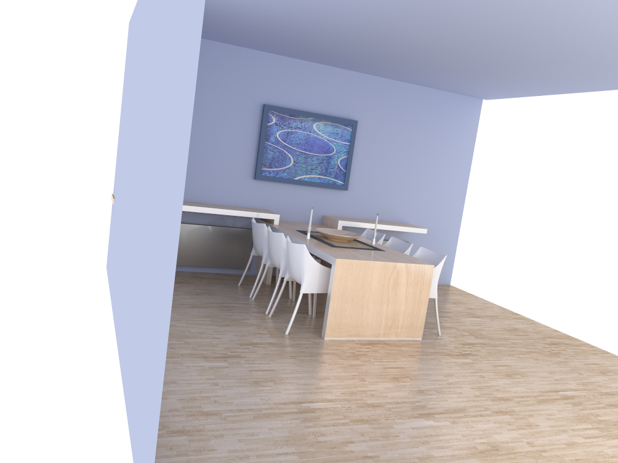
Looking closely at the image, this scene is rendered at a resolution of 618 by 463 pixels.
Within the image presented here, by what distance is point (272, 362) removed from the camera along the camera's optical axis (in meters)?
4.02

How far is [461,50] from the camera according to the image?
5054 mm

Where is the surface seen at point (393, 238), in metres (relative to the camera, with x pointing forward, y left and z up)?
(6.16, -0.96, -0.08)

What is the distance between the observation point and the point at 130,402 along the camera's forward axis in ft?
9.38

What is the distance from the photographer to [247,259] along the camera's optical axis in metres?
6.72

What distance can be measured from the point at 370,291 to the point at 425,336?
86cm

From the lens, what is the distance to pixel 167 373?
3.57 meters

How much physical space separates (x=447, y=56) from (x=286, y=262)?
101 inches

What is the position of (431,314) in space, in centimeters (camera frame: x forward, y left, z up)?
(612, -137, -93)

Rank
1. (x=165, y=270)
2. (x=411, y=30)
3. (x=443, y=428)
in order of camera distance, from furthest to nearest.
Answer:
(x=411, y=30)
(x=443, y=428)
(x=165, y=270)

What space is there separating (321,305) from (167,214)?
3.85 m

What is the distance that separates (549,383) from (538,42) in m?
2.76

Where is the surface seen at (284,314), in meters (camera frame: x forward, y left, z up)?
(5.30, 0.24, -0.81)

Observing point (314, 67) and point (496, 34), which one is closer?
point (496, 34)

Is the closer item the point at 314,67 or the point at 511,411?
the point at 511,411

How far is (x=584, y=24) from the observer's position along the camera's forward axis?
382 cm

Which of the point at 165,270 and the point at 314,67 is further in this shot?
the point at 314,67

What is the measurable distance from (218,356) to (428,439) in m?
1.61

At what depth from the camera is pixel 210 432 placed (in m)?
2.91

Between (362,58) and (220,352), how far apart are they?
144 inches

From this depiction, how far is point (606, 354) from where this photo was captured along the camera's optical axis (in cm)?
550

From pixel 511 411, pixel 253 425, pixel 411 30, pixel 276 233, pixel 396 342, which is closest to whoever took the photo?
pixel 253 425

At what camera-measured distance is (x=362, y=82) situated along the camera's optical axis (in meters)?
6.98
